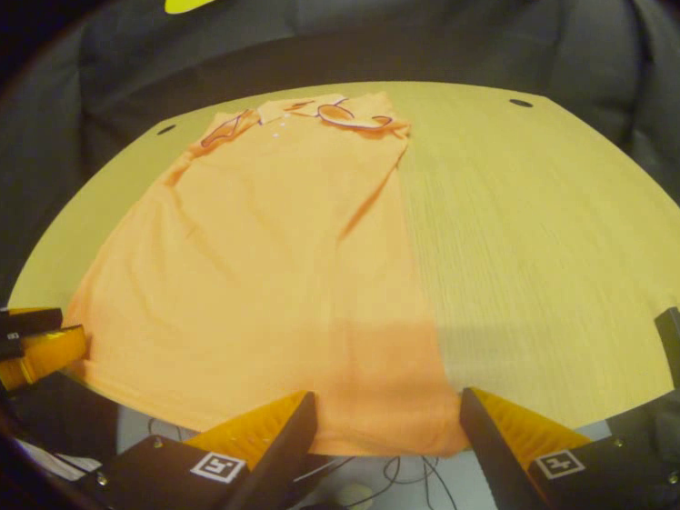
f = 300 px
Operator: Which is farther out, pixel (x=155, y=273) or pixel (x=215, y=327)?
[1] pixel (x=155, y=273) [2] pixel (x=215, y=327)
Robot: [1] pixel (x=155, y=273)
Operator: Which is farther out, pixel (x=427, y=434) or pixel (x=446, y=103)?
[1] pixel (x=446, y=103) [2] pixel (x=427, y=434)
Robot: [1] pixel (x=446, y=103)
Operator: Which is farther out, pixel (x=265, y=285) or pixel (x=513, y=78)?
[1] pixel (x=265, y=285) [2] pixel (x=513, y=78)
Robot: [2] pixel (x=513, y=78)
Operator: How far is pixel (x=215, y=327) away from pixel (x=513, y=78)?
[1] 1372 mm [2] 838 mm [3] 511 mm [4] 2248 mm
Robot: [2] 838 mm
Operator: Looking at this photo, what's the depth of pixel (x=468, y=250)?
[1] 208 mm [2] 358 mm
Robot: [1] 208 mm
